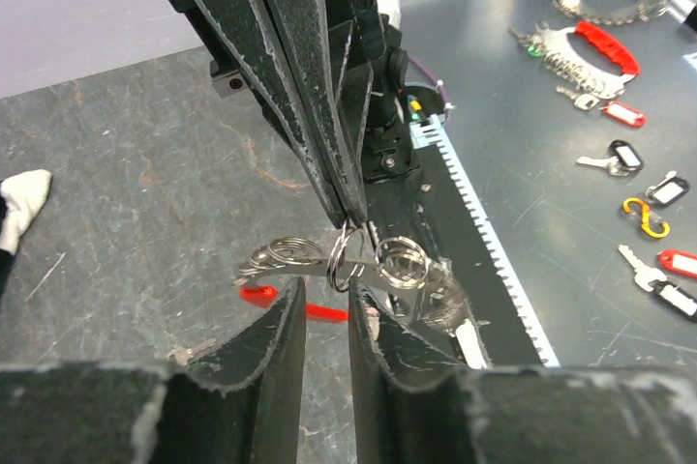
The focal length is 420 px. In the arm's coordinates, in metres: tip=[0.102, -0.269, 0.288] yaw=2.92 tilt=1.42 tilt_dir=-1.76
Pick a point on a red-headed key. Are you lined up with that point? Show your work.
Red-headed key: at (684, 263)
Going straight down, the gripper lands at: (376, 403)
Error right in the picture ≈ 0.309 m
Error up in the picture ≈ 0.120 m
Picture right, in the arm's axes = (cos(yaw), sin(yaw)) = (cos(2.92), sin(2.92)) = (-0.976, 0.220)
Picture up, in the arm's axes = (-sin(yaw), cos(yaw)) = (-0.220, -0.976)
Move = error right × picture right + error up × picture up = 0.309 × (-0.976, 0.220) + 0.120 × (-0.220, -0.976) = (-0.328, -0.049) m
Target = tip + move = (0.102, -0.269) + (-0.328, -0.049) = (-0.226, -0.318) m
Distance to move = √((-0.328)² + (-0.049)²) = 0.332 m
Lined up (within 0.02 m)? 0.332 ≥ 0.02, so no
